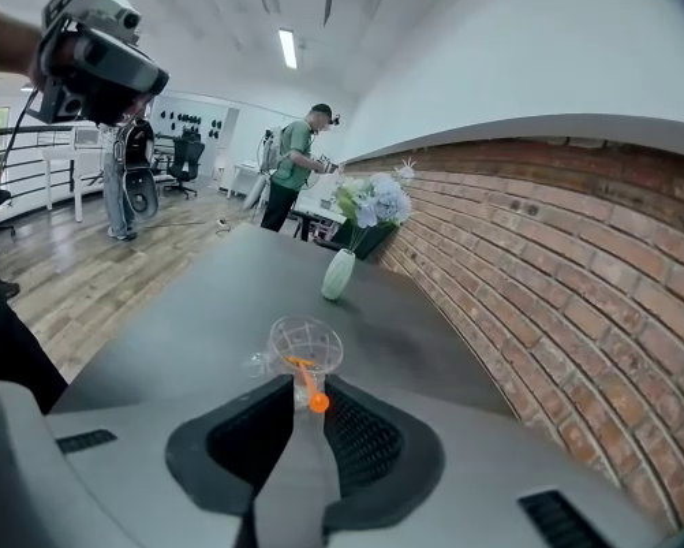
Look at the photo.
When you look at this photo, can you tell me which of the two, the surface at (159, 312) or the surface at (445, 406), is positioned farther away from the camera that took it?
The surface at (445, 406).
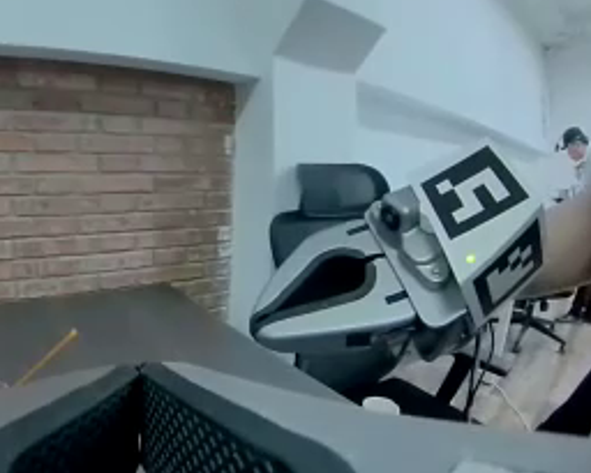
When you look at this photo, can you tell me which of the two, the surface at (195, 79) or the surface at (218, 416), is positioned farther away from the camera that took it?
The surface at (195, 79).
